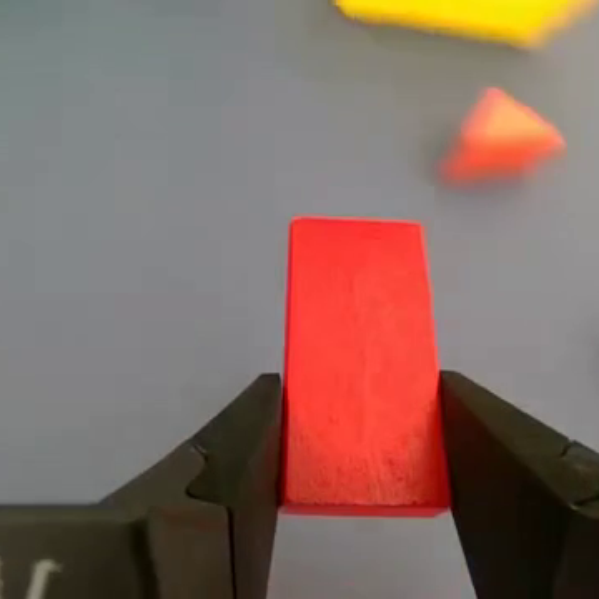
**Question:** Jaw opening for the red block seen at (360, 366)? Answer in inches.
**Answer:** 1 inch

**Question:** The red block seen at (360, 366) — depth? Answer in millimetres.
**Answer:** 100 millimetres

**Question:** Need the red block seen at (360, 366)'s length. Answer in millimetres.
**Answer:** 59 millimetres

